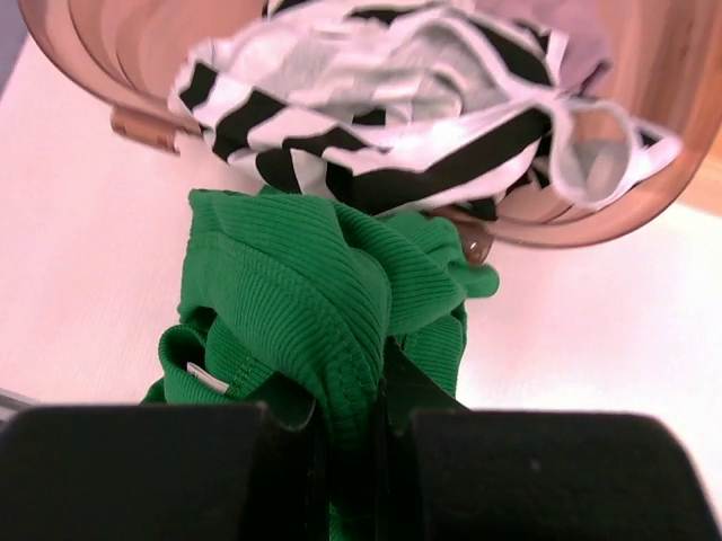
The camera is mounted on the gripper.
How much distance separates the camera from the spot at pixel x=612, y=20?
32 centimeters from the camera.

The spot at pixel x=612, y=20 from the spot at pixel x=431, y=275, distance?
32 centimeters or so.

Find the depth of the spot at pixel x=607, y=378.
It's 34 centimeters away.

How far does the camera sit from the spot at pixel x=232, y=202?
Its depth is about 11 centimeters.

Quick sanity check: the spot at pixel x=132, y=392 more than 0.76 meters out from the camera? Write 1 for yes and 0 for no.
0

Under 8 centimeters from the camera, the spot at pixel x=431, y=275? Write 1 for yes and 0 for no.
0

